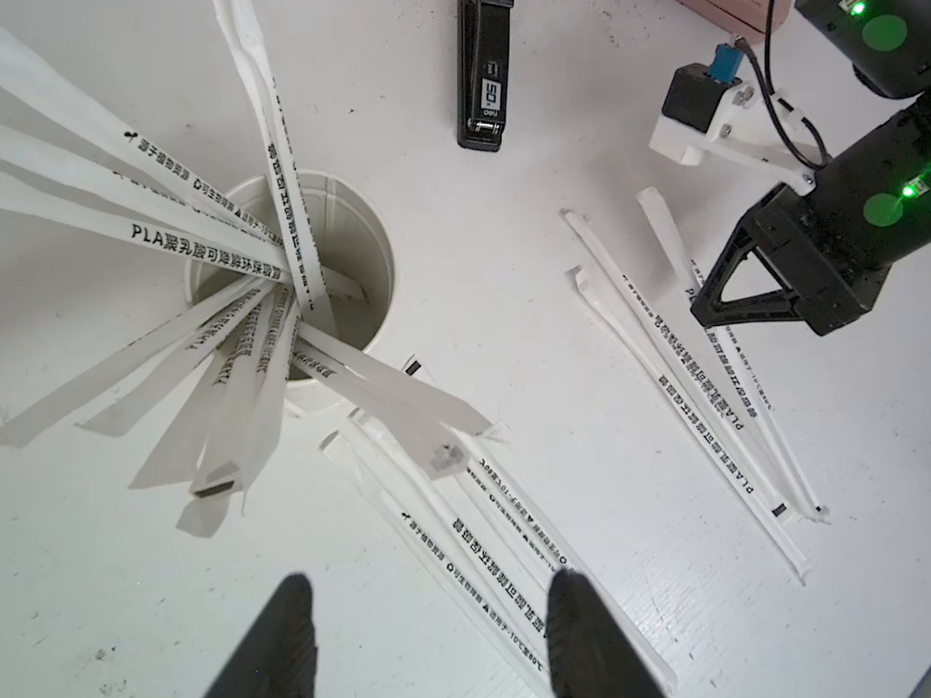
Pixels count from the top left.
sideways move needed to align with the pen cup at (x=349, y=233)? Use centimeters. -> 5.1 centimeters left
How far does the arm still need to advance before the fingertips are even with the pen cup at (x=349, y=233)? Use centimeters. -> 22.4 centimeters
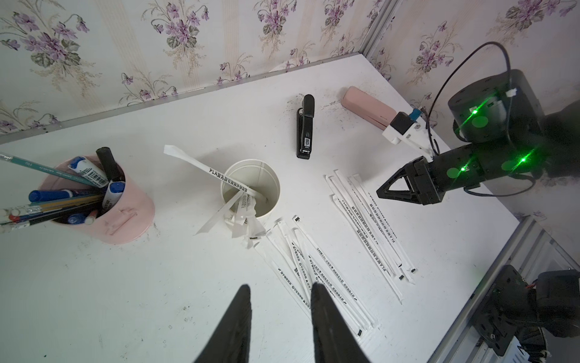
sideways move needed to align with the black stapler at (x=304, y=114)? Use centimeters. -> 4.5 centimeters right
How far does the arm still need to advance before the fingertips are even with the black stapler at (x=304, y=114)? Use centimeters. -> 44.4 centimeters
